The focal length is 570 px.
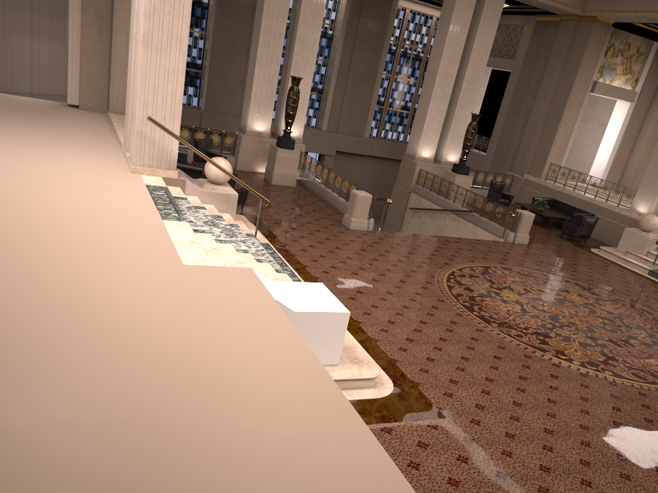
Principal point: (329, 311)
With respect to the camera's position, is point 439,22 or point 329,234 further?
point 439,22

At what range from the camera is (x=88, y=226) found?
21.5 feet

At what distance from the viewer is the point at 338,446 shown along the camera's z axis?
146 inches

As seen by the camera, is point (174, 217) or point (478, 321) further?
point (478, 321)

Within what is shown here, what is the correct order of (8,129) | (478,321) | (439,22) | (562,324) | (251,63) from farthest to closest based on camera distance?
1. (439,22)
2. (251,63)
3. (8,129)
4. (562,324)
5. (478,321)

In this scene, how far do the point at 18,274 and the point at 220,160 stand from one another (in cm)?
557

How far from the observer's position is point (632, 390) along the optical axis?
7817mm

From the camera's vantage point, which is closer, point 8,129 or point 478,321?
point 478,321

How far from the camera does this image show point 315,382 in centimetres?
439

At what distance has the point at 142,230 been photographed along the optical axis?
6.83 meters

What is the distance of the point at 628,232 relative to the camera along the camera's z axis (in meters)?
15.6

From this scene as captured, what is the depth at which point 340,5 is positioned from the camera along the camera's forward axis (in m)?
22.6

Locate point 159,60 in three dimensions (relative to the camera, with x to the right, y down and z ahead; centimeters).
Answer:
(-262, -388, 874)

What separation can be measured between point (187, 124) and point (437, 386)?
712 inches

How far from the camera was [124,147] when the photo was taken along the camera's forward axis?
10.4 metres

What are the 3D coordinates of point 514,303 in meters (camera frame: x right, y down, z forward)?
(3.37, -0.15, 10.28)

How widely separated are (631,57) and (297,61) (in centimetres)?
1274

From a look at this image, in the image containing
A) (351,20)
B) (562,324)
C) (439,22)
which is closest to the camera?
(562,324)

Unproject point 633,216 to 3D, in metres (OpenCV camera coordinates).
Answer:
(8.95, -2.79, 16.65)

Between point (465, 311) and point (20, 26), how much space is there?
731 inches

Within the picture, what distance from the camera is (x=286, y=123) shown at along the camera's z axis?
15138mm

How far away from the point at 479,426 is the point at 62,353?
4223 millimetres

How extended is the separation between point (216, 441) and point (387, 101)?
24211mm
